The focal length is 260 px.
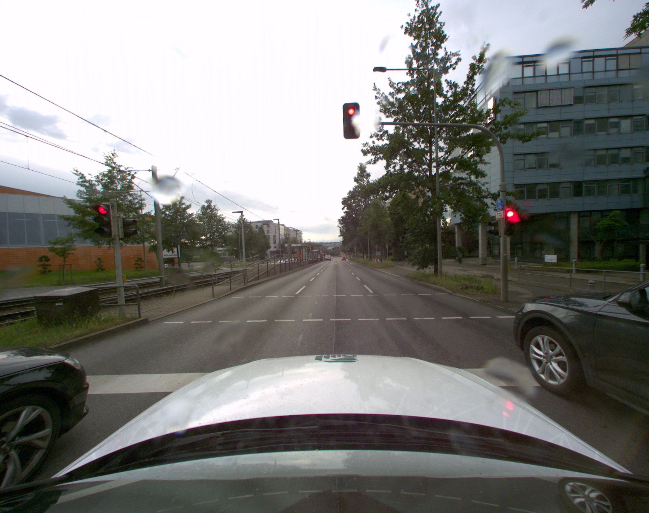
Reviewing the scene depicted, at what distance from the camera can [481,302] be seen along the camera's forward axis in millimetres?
8108

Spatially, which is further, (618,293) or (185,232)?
(185,232)

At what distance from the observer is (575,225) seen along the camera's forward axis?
2843 centimetres

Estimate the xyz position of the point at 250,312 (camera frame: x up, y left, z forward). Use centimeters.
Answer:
(-160, 213, 752)

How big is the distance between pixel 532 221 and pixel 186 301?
39.9 metres

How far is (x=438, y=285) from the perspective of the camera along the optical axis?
39.5ft

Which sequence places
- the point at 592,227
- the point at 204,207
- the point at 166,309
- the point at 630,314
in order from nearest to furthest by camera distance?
the point at 630,314
the point at 166,309
the point at 592,227
the point at 204,207

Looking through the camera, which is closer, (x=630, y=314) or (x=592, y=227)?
(x=630, y=314)

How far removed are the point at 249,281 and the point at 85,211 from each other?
83.9 feet

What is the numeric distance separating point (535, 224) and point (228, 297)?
3791cm

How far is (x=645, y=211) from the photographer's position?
27907mm

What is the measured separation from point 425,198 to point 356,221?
2854 centimetres

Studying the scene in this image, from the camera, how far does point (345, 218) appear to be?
44625mm

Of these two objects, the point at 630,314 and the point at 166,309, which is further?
the point at 166,309

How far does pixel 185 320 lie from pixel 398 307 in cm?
593

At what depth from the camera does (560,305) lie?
2738mm

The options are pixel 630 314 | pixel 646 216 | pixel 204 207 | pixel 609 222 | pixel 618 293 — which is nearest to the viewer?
pixel 618 293

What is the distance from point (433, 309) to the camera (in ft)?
24.3

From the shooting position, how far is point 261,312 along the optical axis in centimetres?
742

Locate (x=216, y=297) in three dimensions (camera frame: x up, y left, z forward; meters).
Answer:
(-1.67, 4.41, 10.69)

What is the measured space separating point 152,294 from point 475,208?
16.2 metres

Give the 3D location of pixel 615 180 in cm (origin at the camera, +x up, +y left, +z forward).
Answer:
(846, -3282, 2794)

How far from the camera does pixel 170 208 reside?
40.7 metres
